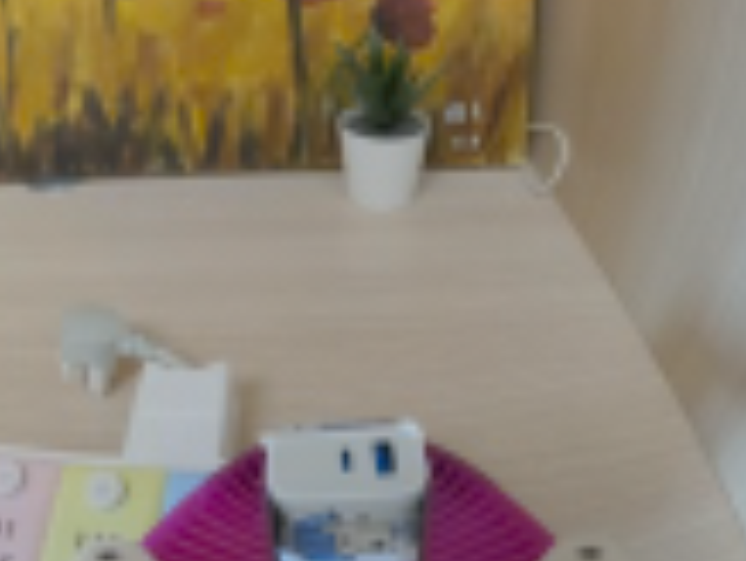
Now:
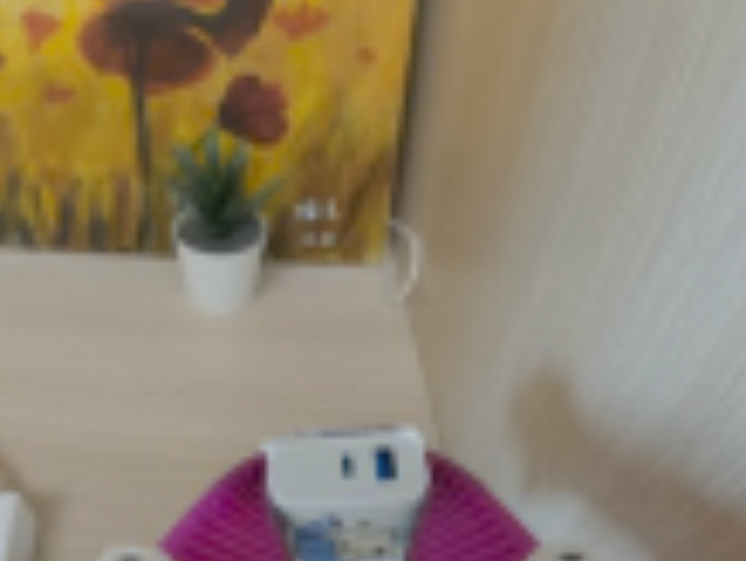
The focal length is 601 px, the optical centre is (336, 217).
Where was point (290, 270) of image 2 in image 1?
[441, 174]
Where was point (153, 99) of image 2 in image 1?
[308, 8]
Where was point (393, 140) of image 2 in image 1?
[528, 42]
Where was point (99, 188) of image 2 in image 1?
[252, 100]
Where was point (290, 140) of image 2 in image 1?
[439, 43]
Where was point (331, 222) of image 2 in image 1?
[477, 124]
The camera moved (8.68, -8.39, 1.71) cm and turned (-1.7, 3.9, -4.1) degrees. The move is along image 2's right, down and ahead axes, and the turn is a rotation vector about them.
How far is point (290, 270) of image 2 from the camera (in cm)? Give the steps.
Same point in image 1: (441, 174)
Lens distortion: small
Corrected for the turn = (441, 174) rotated by (1.7, -3.9, 4.1) degrees = (403, 163)
Shift in x = 403 - 290 = 113 px
Pixels from centre = 403 - 336 = 67 px
Depth = (focal length * move right - pixels from centre * move ahead) / shift = (601 * 8.68 - 67 * 1.71) / 113 = (5216.68 - 114.57) / 113 = 5102.11 / 113 = 45.2 cm
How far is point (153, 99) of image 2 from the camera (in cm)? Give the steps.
Same point in image 1: (308, 8)
Lens distortion: too large to triangulate
Estimated depth ≈ 38.9 cm
